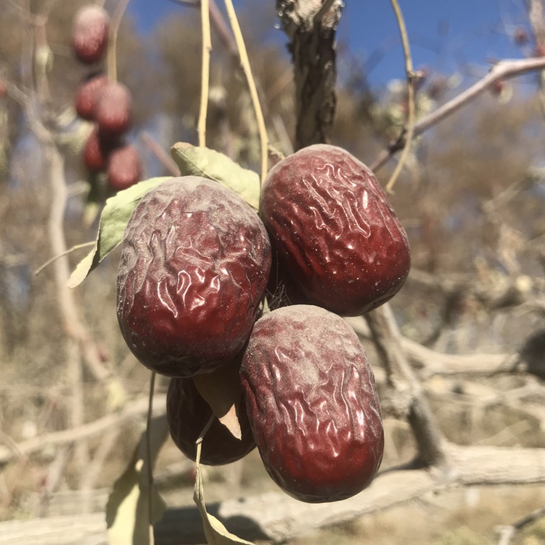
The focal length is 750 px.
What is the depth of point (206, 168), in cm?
16.8
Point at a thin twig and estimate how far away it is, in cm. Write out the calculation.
Pixel: (62, 255)
Opposite edges: (34, 271), (94, 240)
Size in the image = sqrt((94 - 34)^2 + (271 - 240)^2) = 68 px
True size: about 1.5 cm
Distance = focal length * true size / size in the image = 750 * 1.5 / 68 = 16.5 cm
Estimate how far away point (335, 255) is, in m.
0.159
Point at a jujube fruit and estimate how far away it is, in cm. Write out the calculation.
Pixel: (191, 276)
Opposite edges: (175, 376), (204, 178)
Size in the image = sqrt((204 - 175)^2 + (376 - 178)^2) = 200 px
True size: about 4.0 cm
Distance = focal length * true size / size in the image = 750 * 4.0 / 200 = 15.0 cm
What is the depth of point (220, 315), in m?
0.146
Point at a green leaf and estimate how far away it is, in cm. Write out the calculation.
Pixel: (112, 226)
Opposite edges: (70, 286), (163, 176)
Size in the image = sqrt((163 - 70)^2 + (286 - 176)^2) = 144 px
True size: about 3.2 cm
Distance = focal length * true size / size in the image = 750 * 3.2 / 144 = 16.7 cm
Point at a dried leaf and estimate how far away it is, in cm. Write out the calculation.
Pixel: (217, 170)
Opposite edges: (172, 147), (258, 191)
Size in the image = sqrt((258 - 172)^2 + (191 - 147)^2) = 97 px
True size: about 2.2 cm
Distance = focal length * true size / size in the image = 750 * 2.2 / 97 = 17.0 cm
